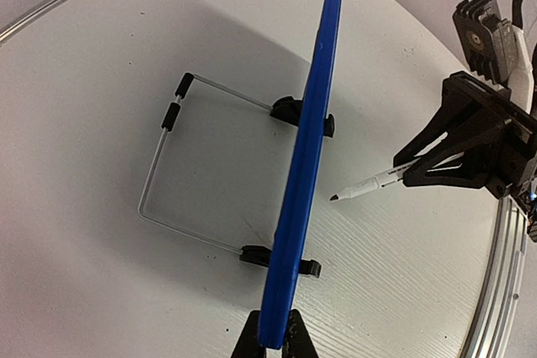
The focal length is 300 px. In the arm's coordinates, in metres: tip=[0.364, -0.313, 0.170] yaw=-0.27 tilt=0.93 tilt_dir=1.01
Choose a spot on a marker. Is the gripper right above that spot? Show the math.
Marker: at (393, 175)
Spot straight below the gripper: (209, 305)
Offset right in the picture ≈ 0.105 m
Offset up in the picture ≈ 0.087 m
Picture right, in the arm's axes = (cos(yaw), sin(yaw)) = (cos(-0.27), sin(-0.27)) = (0.964, -0.267)
Picture up, in the arm's axes = (-sin(yaw), cos(yaw)) = (0.267, 0.964)
Move = offset right * picture right + offset up * picture up = 0.105 * (0.964, -0.267) + 0.087 * (0.267, 0.964) = (0.124, 0.056) m
Goal = tip + move = (0.364, -0.313) + (0.124, 0.056) = (0.488, -0.257) m
Length of the move = sqrt(0.124^2 + 0.056^2) = 0.136 m
Lined up (within 0.02 m)? 0.136 >= 0.02, so no
